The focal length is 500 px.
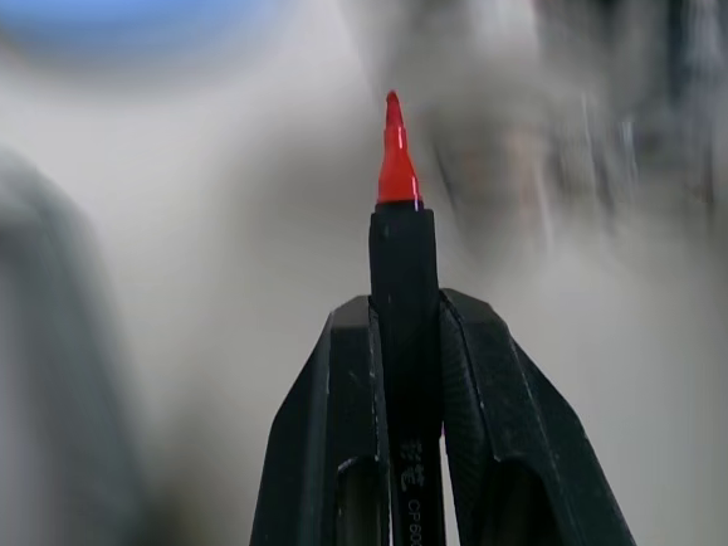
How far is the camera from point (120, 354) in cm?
17.0

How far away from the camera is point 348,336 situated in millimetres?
79

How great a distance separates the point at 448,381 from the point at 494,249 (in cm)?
13.7

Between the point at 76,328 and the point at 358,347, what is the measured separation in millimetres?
141

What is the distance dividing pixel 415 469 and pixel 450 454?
14 millimetres

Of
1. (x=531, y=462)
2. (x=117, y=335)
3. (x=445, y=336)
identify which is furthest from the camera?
(x=117, y=335)

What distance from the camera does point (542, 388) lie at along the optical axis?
69 millimetres

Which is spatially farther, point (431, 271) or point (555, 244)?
point (555, 244)

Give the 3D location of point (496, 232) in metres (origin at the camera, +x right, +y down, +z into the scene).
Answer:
(0.056, -0.017, 0.212)

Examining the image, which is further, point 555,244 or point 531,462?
point 555,244

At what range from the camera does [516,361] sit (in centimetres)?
7.1

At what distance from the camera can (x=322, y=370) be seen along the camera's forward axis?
73mm

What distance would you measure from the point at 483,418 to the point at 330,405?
0.02 meters

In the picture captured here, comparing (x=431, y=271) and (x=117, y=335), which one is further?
(x=117, y=335)

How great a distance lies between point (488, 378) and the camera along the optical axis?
0.222ft

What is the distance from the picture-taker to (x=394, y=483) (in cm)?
8.5

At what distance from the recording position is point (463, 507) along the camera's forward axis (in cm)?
6.7

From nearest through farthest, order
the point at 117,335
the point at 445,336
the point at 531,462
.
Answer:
the point at 531,462 < the point at 445,336 < the point at 117,335

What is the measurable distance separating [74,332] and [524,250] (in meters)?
0.17

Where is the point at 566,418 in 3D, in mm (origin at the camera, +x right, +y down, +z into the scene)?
(27, 19, 65)

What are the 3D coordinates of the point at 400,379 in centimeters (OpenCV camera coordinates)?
(0.6, 1.8, 8.6)

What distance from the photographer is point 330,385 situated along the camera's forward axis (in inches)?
2.70
